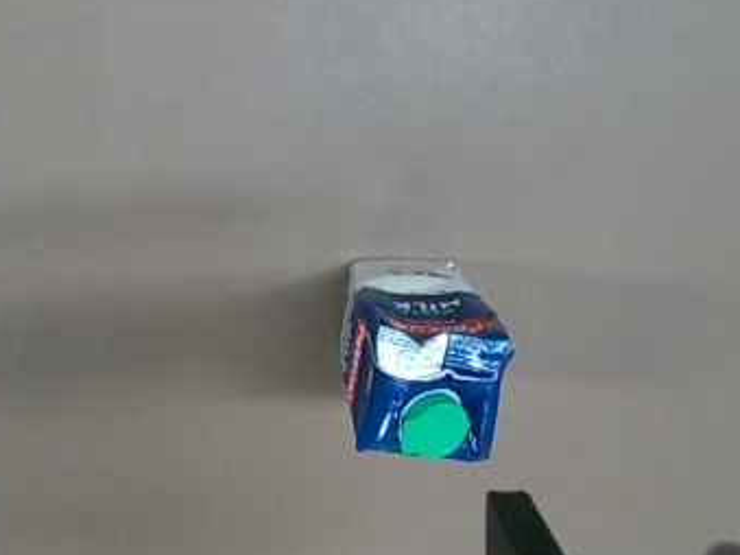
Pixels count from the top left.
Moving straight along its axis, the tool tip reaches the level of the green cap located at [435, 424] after 0.225m.
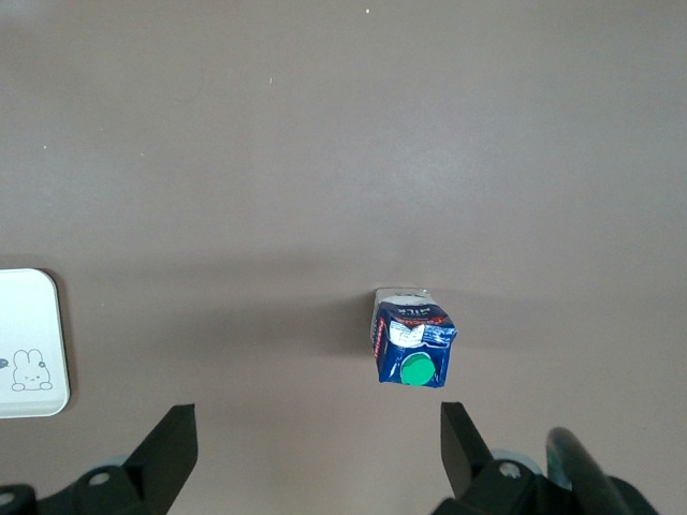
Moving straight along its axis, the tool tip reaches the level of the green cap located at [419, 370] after 0.224m.
